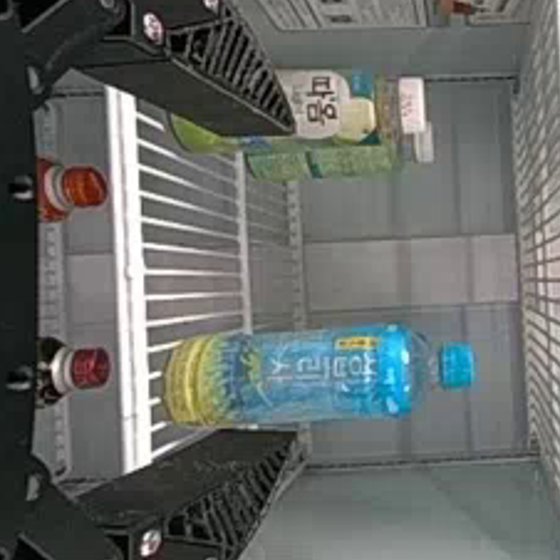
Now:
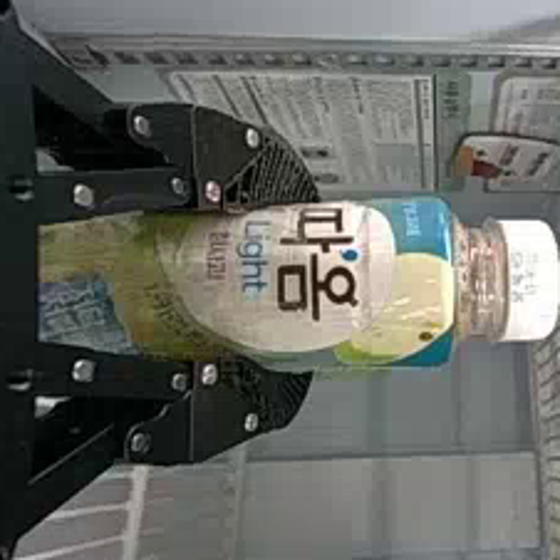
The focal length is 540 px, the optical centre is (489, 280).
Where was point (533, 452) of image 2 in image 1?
[514, 233]
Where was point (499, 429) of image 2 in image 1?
[489, 217]
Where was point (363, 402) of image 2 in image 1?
[385, 200]
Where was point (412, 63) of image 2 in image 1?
out of view
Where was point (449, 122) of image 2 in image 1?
out of view
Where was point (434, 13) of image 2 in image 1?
out of view
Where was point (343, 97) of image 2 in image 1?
out of view
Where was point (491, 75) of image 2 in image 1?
out of view
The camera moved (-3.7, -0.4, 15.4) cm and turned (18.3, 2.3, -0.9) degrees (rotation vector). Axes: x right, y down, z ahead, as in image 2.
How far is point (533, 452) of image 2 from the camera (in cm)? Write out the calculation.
Same point in image 1: (514, 233)
Lens distortion: small
With the camera's turn undone = (514, 233) rotated by (-18.3, -2.3, 0.9) degrees = (492, 408)
Parallax in y = 408 - 452 = -44 px
Pixels from centre = 408 - 280 = 128 px
Depth = (focal length * move down - pixels from centre * move ahead) / parallax = (540 * (-0.4) - 128 * 15.4) / (-44) = (-216 - 1971.2) / (-44) = -2187.2 / (-44) = 49.7 cm
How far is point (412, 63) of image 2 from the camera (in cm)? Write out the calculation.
Same point in image 1: out of view, so can't triangulate
Depth ~ 28.0 cm
